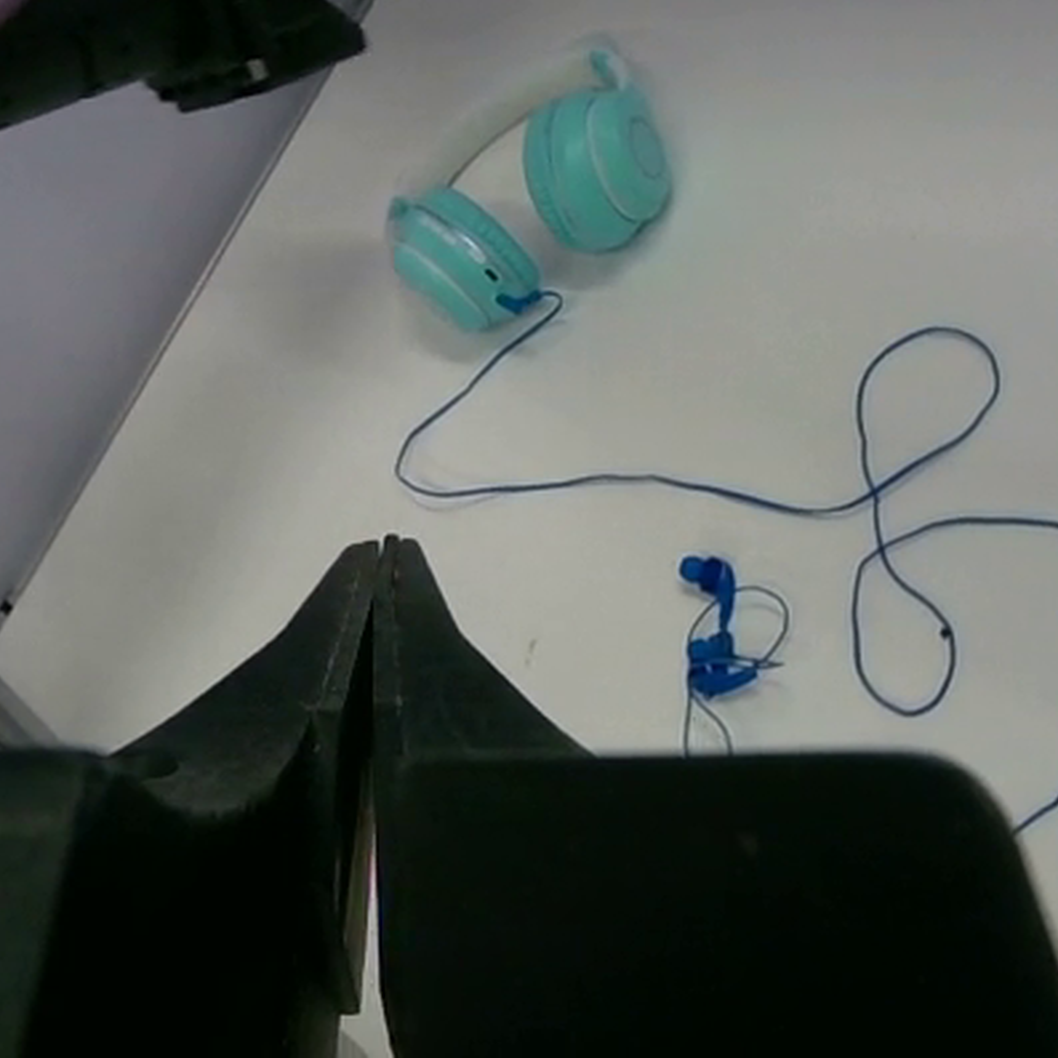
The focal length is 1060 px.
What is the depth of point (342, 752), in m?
0.078
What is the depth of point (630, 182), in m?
0.528
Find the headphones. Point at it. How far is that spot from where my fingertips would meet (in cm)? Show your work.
Where the fingertips would meet: at (384, 562), depth ≈ 14.9 cm
Headphones: at (595, 166), depth ≈ 51.9 cm
Ahead = object depth − fingertip depth = 51.9 − 14.9 = 37.0 cm
Right of the fingertips ≈ 9.1 cm
Down from the fingertips ≈ -14.7 cm
Distance = √(ahead² + right² + down²) = √(37.0² + 9.1² + (-14.7)²) = 40.8 cm
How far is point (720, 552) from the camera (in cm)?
45.5
